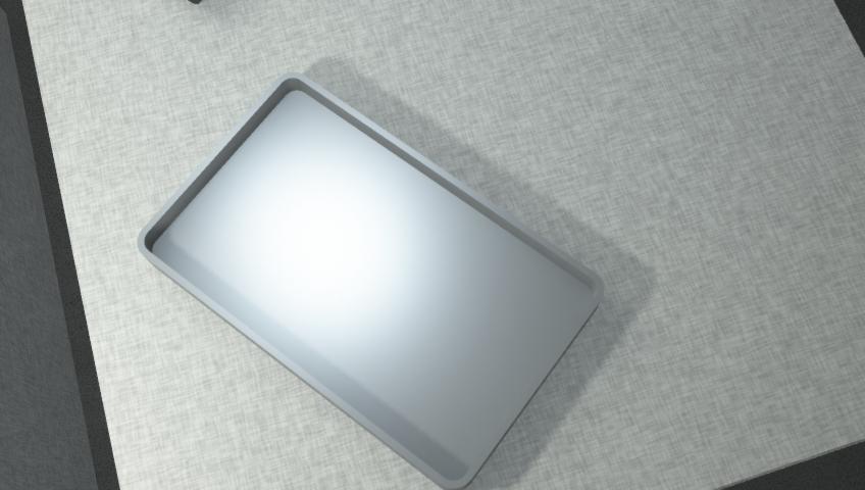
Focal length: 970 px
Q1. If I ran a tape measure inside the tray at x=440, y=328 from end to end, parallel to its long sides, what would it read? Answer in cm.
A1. 36.5

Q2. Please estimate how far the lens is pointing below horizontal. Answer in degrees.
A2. 70

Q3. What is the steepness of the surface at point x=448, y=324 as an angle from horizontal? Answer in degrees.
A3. 0

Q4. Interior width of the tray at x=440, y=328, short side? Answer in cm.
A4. 21.9

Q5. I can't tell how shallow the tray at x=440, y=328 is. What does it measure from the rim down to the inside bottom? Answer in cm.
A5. 2.5

